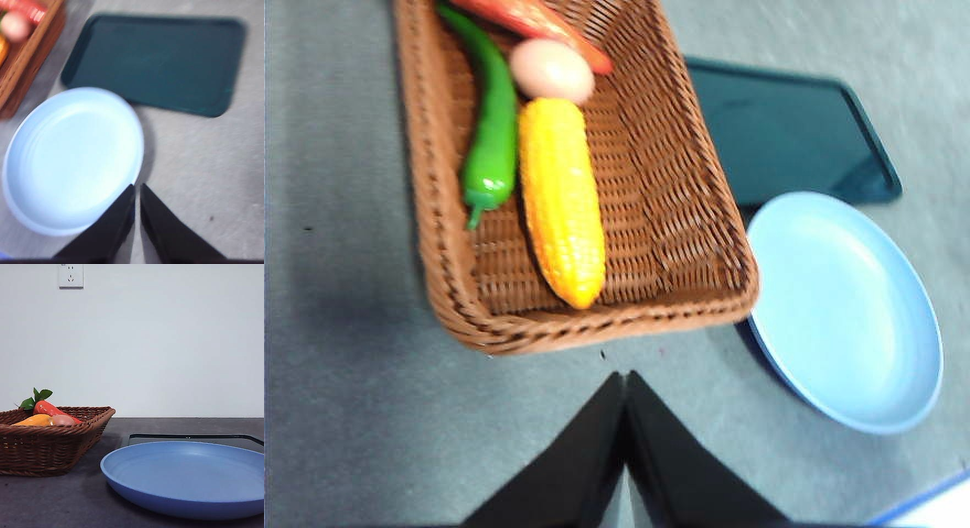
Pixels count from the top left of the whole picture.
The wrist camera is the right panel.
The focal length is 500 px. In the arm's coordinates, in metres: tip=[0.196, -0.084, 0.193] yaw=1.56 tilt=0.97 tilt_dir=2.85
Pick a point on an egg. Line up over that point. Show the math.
Egg: at (553, 71)
Spot straight below the gripper: (500, 487)
Offset right in the picture ≈ -0.009 m, after correcting for the viewing angle (in raw pixels, the point is right of the landing spot)
Offset up in the picture ≈ 0.252 m
Picture right, in the arm's axes = (cos(yaw), sin(yaw)) = (cos(1.56), sin(1.56)) = (0.011, 1.000)
Picture up, in the arm's axes = (-sin(yaw), cos(yaw)) = (-1.000, 0.011)
Move = offset right · picture right + offset up · picture up = -0.009 · (0.011, 1.000) + 0.252 · (-1.000, 0.011) = (-0.252, -0.006) m
Target = tip + move = (0.196, -0.084) + (-0.252, -0.006) = (-0.056, -0.090) m
Distance to move = √((-0.252)² + (-0.006)²) = 0.252 m
Lined up already (within 0.02 m)? 0.252 ≥ 0.02, so no
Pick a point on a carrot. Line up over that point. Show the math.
Carrot: at (530, 17)
Spot straight below the gripper: (500, 487)
Offset right in the picture ≈ -0.030 m, after correcting for the viewing angle (in raw pixels, the point is right of the landing spot)
Offset up in the picture ≈ 0.288 m
Picture right, in the arm's axes = (cos(yaw), sin(yaw)) = (cos(1.56), sin(1.56)) = (0.011, 1.000)
Picture up, in the arm's axes = (-sin(yaw), cos(yaw)) = (-1.000, 0.011)
Move = offset right · picture right + offset up · picture up = -0.030 · (0.011, 1.000) + 0.288 · (-1.000, 0.011) = (-0.288, -0.027) m
Target = tip + move = (0.196, -0.084) + (-0.288, -0.027) = (-0.092, -0.111) m
Distance to move = √((-0.288)² + (-0.027)²) = 0.289 m
Lined up already (within 0.02 m)? 0.289 ≥ 0.02, so no
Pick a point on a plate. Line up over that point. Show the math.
Plate: at (844, 309)
Spot straight below the gripper: (500, 487)
Offset right in the picture ≈ 0.270 m
Offset up in the picture ≈ 0.153 m
Picture right, in the arm's axes = (cos(yaw), sin(yaw)) = (cos(1.56), sin(1.56)) = (0.011, 1.000)
Picture up, in the arm's axes = (-sin(yaw), cos(yaw)) = (-1.000, 0.011)
Move = offset right · picture right + offset up · picture up = 0.270 · (0.011, 1.000) + 0.153 · (-1.000, 0.011) = (-0.150, 0.272) m
Target = tip + move = (0.196, -0.084) + (-0.150, 0.272) = (0.046, 0.188) m
Distance to move = √((-0.150)² + 0.272²) = 0.311 m
Lined up already (within 0.02 m)? 0.311 ≥ 0.02, so no
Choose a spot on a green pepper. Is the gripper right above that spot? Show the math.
Green pepper: at (492, 125)
Spot straight below the gripper: (500, 487)
Offset right in the picture ≈ -0.040 m
Offset up in the picture ≈ 0.194 m
Picture right, in the arm's axes = (cos(yaw), sin(yaw)) = (cos(1.56), sin(1.56)) = (0.011, 1.000)
Picture up, in the arm's axes = (-sin(yaw), cos(yaw)) = (-1.000, 0.011)
Move = offset right · picture right + offset up · picture up = -0.040 · (0.011, 1.000) + 0.194 · (-1.000, 0.011) = (-0.194, -0.038) m
Target = tip + move = (0.196, -0.084) + (-0.194, -0.038) = (0.002, -0.122) m
Distance to move = √((-0.194)² + (-0.038)²) = 0.198 m
Lined up (within 0.02 m)? 0.198 ≥ 0.02, so no
